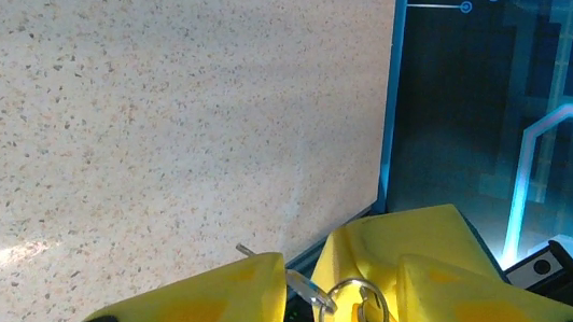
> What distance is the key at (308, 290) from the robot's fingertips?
2.5 cm
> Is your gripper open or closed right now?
Partly open
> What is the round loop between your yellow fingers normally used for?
Holding keys together
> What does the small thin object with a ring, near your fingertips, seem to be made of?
Shiny silvery metal
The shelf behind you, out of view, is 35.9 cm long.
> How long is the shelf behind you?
The shelf behind you is 35.9 cm long.
